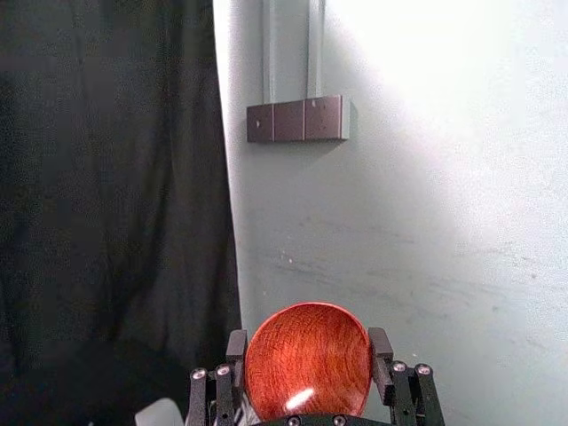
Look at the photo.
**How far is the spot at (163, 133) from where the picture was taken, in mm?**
836 mm

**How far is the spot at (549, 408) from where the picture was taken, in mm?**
572 mm

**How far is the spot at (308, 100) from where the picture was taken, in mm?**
738 mm

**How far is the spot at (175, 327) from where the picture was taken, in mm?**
915 mm

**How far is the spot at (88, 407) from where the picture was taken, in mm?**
636 mm

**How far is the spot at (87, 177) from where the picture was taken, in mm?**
729 mm

